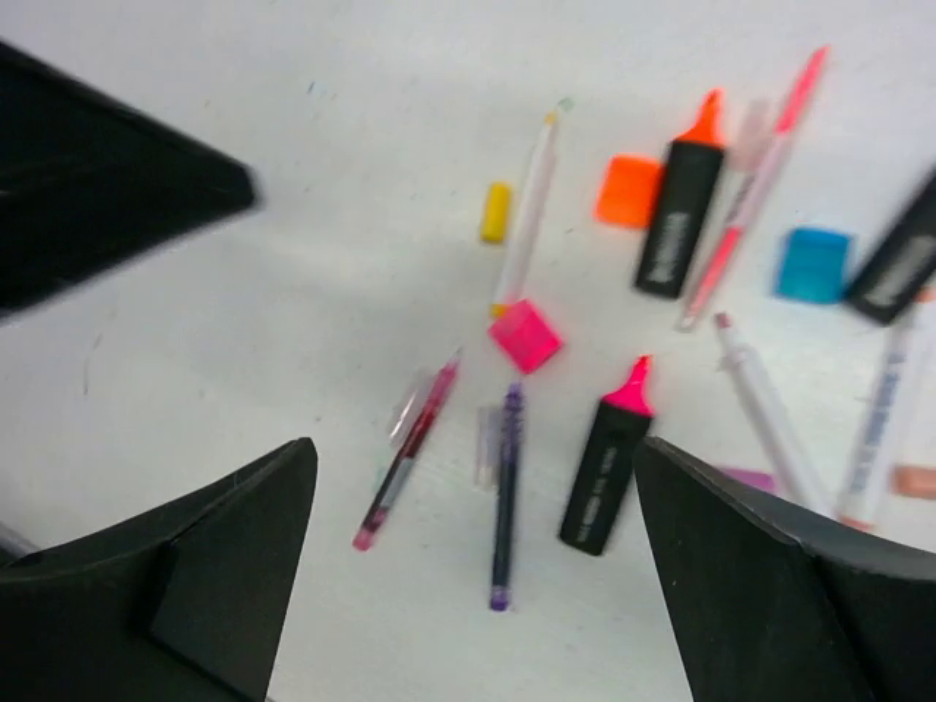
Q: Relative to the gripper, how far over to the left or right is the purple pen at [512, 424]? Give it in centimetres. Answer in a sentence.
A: To be in line with the purple pen at [512, 424], the fingertips should slide 1.8 cm right.
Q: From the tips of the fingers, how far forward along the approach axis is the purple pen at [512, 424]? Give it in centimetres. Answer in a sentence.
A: The fingertips would come level with the purple pen at [512, 424] after a forward move of 8.1 cm.
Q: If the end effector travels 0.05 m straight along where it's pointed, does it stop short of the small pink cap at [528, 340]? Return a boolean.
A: true
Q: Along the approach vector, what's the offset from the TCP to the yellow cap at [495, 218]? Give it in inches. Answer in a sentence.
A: In the gripper's forward direction, the gap from the tips to the yellow cap at [495, 218] measures 6.7 in.
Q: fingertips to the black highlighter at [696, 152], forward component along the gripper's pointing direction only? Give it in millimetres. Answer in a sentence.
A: The axial distance from the jaws to the black highlighter at [696, 152] is 164 mm.
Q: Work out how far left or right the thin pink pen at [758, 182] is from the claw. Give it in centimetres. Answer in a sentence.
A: For the fingers to line up with the thin pink pen at [758, 182], the hand should shift 13.2 cm right.
